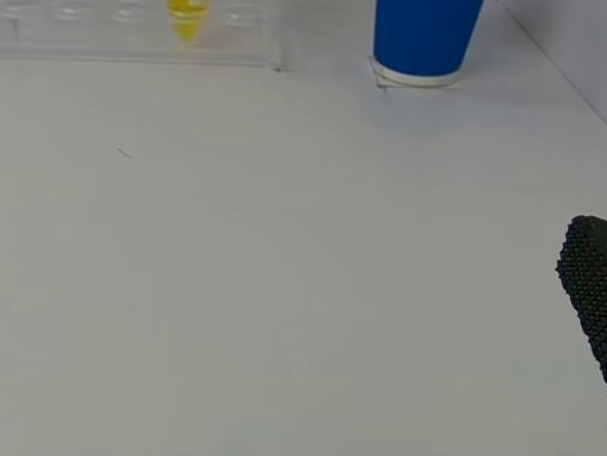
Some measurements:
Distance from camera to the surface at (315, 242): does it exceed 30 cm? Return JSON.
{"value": true}
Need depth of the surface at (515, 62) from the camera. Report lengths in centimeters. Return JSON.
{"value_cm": 58.0}
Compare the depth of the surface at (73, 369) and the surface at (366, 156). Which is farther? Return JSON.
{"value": "surface at (366, 156)"}
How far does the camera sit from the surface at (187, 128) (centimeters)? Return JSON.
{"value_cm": 45.2}
